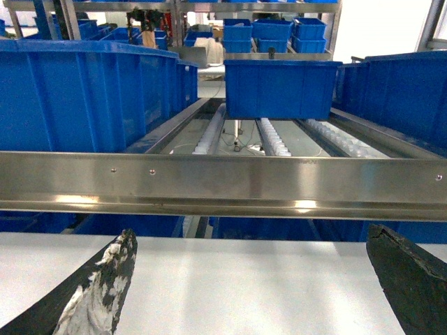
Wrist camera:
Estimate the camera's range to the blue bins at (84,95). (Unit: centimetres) 37.1
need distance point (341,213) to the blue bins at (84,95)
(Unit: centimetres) 39.9
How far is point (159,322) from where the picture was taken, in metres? 0.363
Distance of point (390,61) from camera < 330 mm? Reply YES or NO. NO.
